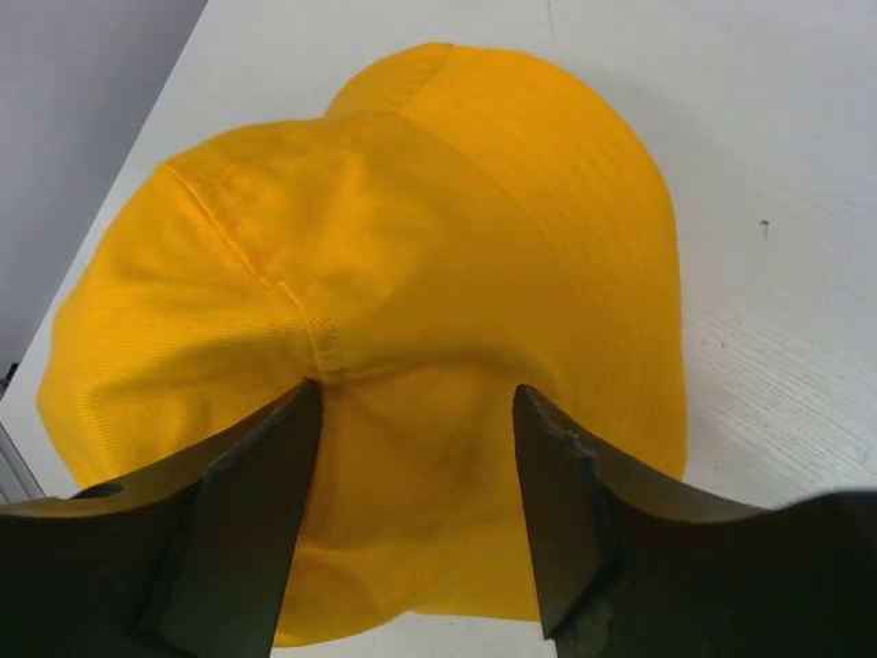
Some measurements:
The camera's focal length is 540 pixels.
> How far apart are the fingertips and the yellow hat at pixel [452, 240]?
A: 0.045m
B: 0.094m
A
